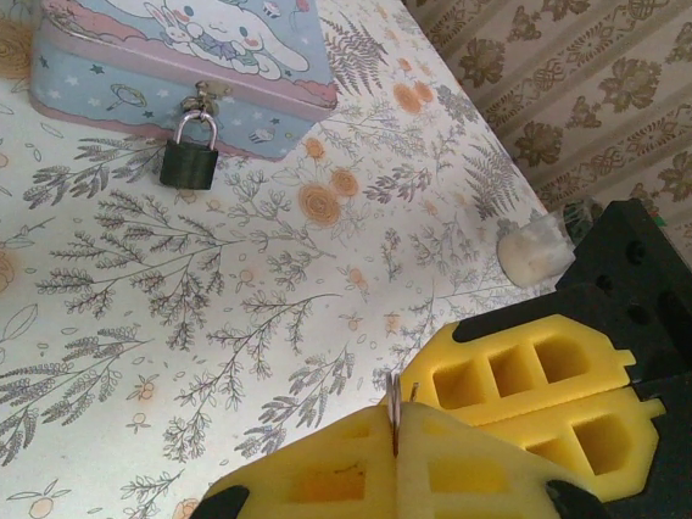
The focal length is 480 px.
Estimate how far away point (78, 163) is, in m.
0.28
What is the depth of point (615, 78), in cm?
58.8
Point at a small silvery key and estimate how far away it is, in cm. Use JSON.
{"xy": [395, 406], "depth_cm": 8.8}
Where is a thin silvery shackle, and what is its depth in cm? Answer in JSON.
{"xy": [213, 127], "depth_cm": 30.5}
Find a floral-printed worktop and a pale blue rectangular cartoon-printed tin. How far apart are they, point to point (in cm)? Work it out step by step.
Floral-printed worktop: pixel (105, 330), depth ≈ 25.5 cm
Pale blue rectangular cartoon-printed tin: pixel (154, 31), depth ≈ 26.0 cm
Gap in the image plane ≈ 16.7 cm
Depth gap = 26.0 − 25.5 = 0.5 cm
Total distance = √(gap in the image plane² + depth gap²) = √(16.7² + 0.5²) = 16.7 cm
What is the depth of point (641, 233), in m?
0.12
